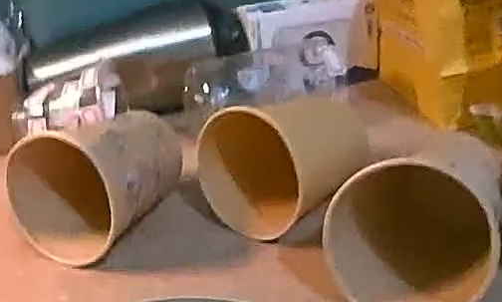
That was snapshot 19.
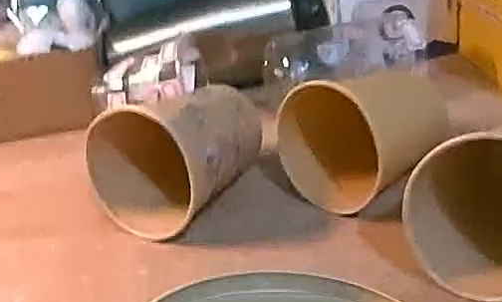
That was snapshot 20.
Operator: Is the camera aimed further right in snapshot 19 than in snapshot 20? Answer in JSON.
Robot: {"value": "yes"}
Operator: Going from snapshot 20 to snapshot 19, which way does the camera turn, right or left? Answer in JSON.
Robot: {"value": "right"}
